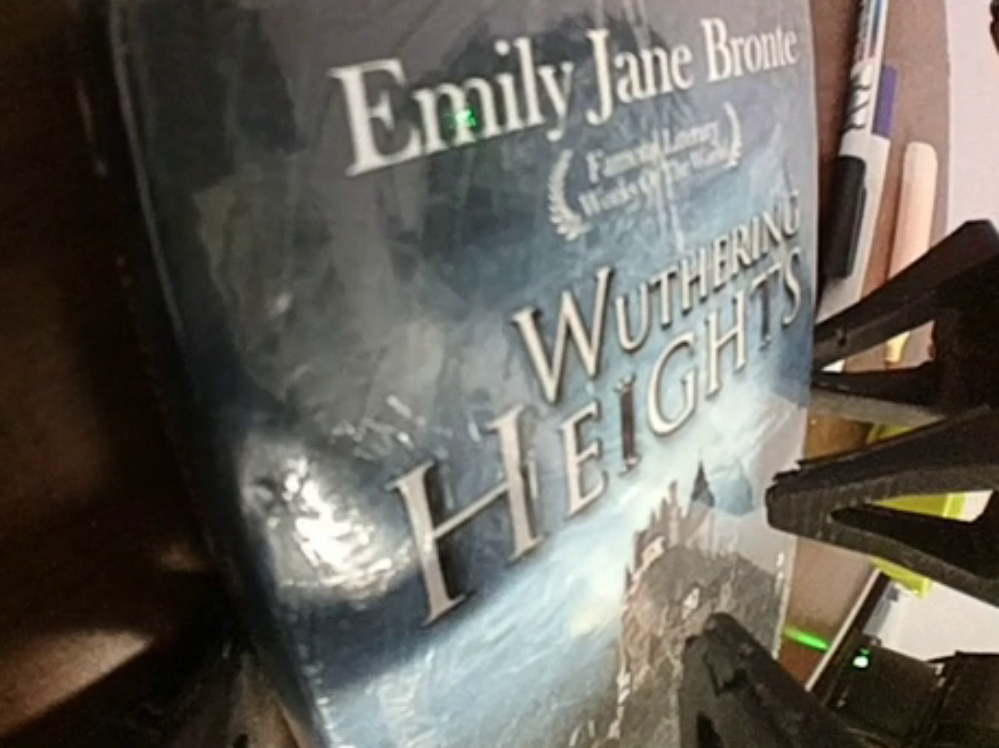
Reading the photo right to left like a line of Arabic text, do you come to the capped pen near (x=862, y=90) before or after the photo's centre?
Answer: Before
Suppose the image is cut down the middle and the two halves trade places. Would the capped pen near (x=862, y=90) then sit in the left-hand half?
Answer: Yes
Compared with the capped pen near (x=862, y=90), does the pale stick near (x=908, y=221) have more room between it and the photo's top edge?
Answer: Yes
